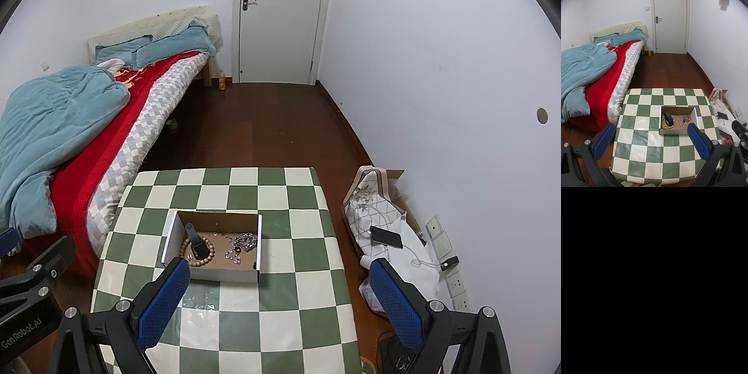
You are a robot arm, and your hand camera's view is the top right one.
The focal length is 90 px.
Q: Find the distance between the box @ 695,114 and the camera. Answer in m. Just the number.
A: 0.385
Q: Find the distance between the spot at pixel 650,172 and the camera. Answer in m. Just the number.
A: 0.264
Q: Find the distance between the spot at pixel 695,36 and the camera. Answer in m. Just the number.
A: 1.534
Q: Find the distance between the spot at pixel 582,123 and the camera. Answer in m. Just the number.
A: 0.536
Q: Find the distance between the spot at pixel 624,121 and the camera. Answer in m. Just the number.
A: 0.443
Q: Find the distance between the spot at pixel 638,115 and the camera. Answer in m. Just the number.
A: 0.472
